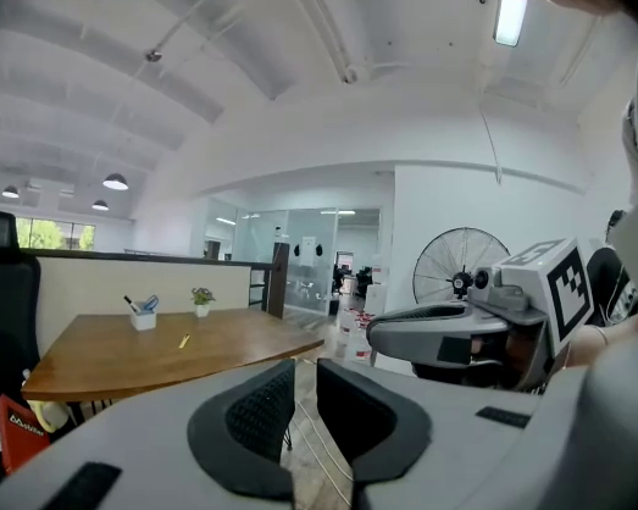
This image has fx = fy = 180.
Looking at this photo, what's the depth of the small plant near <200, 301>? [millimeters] 771 mm
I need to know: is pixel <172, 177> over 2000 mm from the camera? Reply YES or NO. YES
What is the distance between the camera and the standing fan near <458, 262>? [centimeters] 120 cm
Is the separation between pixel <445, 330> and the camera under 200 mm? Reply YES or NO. YES
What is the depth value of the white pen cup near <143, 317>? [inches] 20 in
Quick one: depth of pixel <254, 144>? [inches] 95 in
